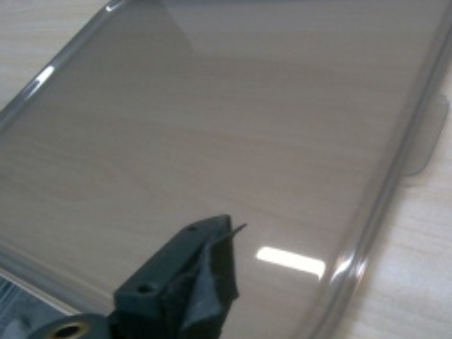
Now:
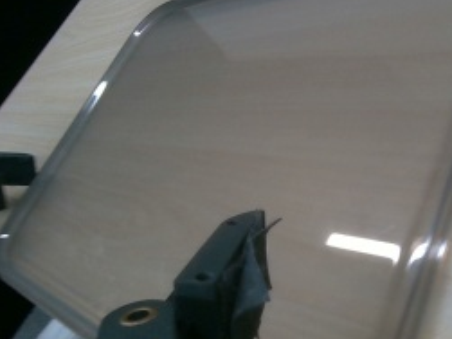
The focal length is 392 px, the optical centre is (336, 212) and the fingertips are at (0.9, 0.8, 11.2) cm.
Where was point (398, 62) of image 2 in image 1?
[357, 71]
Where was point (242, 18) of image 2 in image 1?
[215, 15]
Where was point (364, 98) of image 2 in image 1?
[323, 97]
